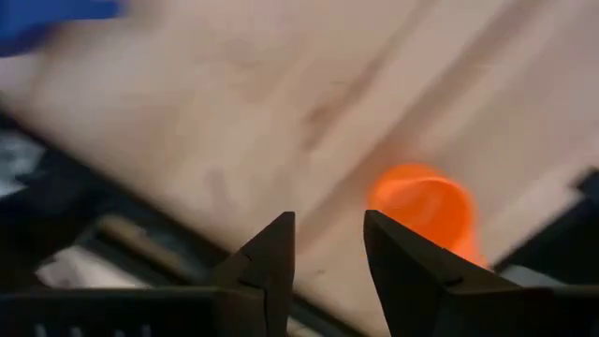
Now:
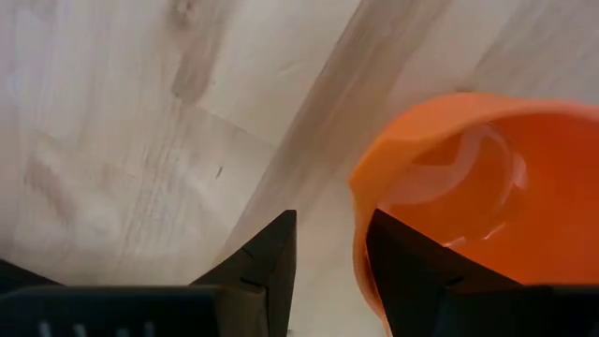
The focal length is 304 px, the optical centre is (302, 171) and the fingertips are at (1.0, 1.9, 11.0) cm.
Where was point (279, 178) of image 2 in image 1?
[335, 195]
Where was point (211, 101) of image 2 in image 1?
[316, 155]
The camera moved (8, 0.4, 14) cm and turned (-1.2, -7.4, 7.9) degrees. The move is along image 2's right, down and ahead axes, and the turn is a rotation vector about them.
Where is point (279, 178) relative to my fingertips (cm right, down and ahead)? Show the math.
In image 1: (335, 195)
Lens distortion: small
Corrected for the turn = (335, 195) rotated by (1.2, 7.4, -7.9) degrees = (378, 181)
Shift in x = 378 − 279 = 99 px
Pixels from centre = 378 − 302 = 76 px
Depth = (focal length × move right − pixels from centre × move ahead) ÷ shift = (304 × 8 − 76 × 14) ÷ 99 = (2432 − 1064) ÷ 99 = 1368 ÷ 99 = 13.8 cm
Right of the camera = (x − centre x) × depth ÷ focal length = (279 − 302) × 13.8 ÷ 304 = -1.0 cm
Down from the camera = (y − centre y) × depth ÷ focal length = (178 − 171) × 13.8 ÷ 304 = 0.3 cm
From the fingertips = (right, down, depth) − fingertips = (-1.0, 0.3, 13.8) − (1.0, 1.9, 11.0) = (-2.0, -1.6, 2.8) cm
Between the fingers? no
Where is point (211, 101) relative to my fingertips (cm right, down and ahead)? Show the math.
In image 1: (316, 155)
Lens distortion: small
Corrected for the turn = (316, 155) rotated by (1.2, 7.4, -7.9) degrees = (353, 144)
Shift in x = 353 − 211 = 142 px
Pixels from centre = 353 − 302 = 51 px
Depth = (focal length × move right − pixels from centre × move ahead) ÷ shift = (304 × 8 − 51 × 14) ÷ 142 = (2432 − 714) ÷ 142 = 1718 ÷ 142 = 12.1 cm
Right of the camera = (x − centre x) × depth ÷ focal length = (211 − 302) × 12.1 ÷ 304 = -3.6 cm
Down from the camera = (y − centre y) × depth ÷ focal length = (101 − 171) × 12.1 ÷ 304 = -2.8 cm
From the fingertips = (right, down, depth) − fingertips = (-3.6, -2.8, 12.1) − (1.0, 1.9, 11.0) = (-4.6, -4.7, 1.1) cm
Between the fingers? no
